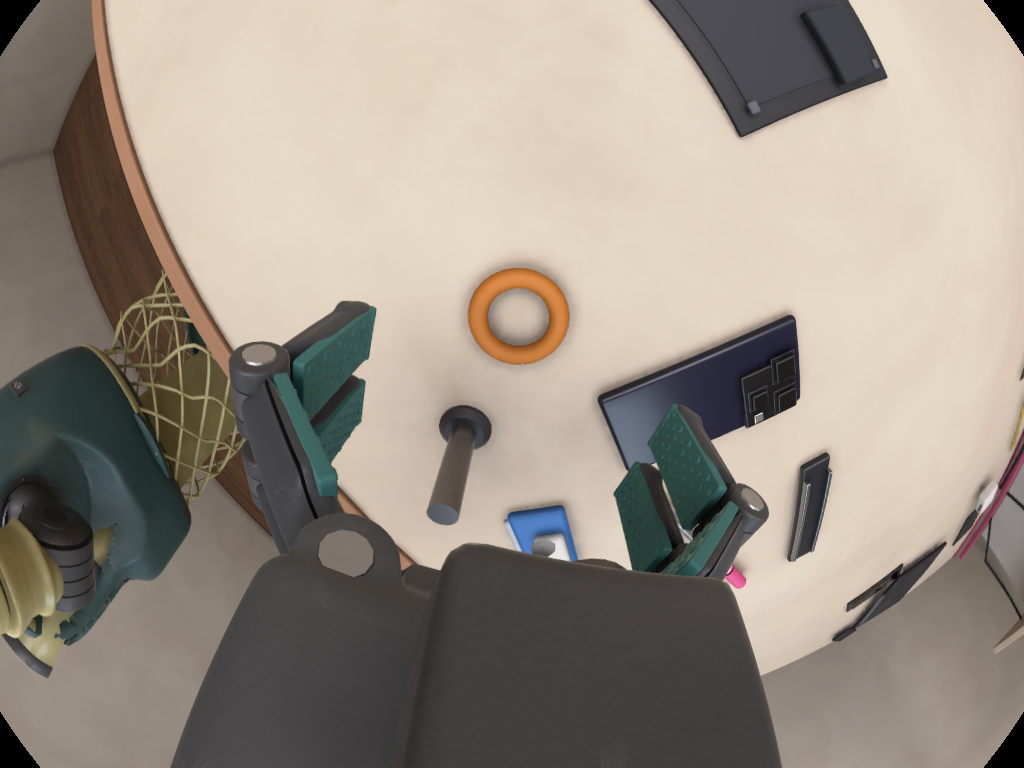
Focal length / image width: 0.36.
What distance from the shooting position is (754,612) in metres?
0.424

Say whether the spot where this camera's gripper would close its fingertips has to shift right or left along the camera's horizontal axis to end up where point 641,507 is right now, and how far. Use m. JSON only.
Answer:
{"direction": "right", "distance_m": 0.050}

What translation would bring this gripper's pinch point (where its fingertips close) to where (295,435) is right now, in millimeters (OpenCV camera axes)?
(-40, -2, -76)

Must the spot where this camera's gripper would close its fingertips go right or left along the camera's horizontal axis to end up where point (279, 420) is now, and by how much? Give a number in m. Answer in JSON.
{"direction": "left", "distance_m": 0.045}

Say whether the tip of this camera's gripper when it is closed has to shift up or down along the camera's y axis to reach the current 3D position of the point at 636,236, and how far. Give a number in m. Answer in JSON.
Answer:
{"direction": "up", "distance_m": 0.095}

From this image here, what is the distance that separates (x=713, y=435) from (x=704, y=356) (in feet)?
0.221

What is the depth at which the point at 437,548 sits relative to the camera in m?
0.336

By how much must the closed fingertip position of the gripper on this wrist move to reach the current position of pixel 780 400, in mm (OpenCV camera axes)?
(195, 1, 80)

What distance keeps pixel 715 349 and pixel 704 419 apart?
53 millimetres

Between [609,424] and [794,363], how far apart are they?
0.466 feet

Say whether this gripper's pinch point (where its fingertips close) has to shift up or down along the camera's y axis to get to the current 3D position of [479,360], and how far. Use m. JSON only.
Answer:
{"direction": "up", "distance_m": 0.026}

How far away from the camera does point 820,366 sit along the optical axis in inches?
8.54

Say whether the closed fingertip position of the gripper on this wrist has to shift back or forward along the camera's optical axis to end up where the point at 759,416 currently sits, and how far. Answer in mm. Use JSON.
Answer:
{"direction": "forward", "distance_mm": 89}

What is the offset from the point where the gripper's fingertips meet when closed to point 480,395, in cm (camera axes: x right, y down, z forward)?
(-2.1, -0.3, 11.0)

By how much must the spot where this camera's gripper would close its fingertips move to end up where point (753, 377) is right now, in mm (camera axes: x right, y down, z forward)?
(165, -15, 77)

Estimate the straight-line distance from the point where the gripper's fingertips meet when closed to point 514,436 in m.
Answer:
0.128

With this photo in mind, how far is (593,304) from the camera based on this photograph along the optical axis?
0.690 feet

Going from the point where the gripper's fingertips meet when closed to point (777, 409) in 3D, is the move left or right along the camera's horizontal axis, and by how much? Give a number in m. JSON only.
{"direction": "right", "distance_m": 0.197}

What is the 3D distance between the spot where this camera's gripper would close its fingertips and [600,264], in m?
0.113

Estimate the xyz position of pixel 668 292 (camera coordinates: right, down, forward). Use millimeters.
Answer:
(94, -55, 203)
